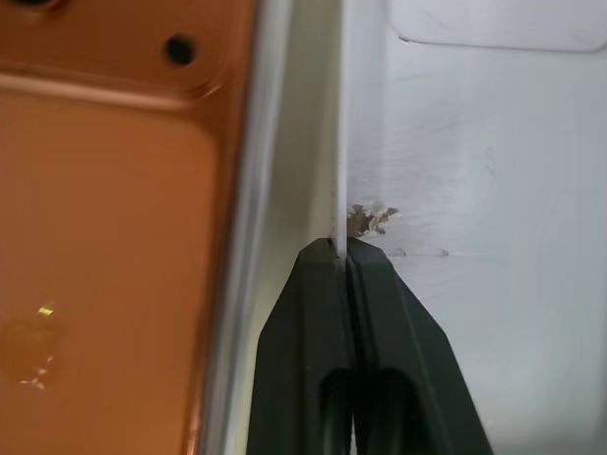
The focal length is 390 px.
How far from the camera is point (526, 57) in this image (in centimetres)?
11.2

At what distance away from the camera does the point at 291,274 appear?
0.07m

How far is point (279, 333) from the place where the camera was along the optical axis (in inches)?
2.56

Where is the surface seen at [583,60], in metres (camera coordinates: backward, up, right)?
(-0.113, 0.049, 0.083)

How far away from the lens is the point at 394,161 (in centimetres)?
10.6

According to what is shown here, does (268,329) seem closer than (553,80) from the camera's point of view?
Yes

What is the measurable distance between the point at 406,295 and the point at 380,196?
0.04 meters

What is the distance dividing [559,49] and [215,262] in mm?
115

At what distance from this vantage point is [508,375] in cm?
11.3

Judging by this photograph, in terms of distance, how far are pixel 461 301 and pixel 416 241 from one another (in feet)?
0.07

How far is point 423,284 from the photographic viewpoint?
11.1 centimetres

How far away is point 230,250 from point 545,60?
0.11m

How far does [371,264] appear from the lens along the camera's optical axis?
0.249ft

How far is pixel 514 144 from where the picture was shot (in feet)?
0.37

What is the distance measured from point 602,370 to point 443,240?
65 mm

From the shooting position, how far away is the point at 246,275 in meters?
0.09

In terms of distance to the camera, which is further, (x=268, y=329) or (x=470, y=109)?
(x=470, y=109)

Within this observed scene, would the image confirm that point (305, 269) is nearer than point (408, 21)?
Yes

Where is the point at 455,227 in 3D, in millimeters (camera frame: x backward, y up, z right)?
(-110, 0, 43)

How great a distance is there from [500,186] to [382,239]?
39 millimetres

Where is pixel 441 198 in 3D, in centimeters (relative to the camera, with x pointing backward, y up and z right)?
(-10.9, 0.8, 3.9)
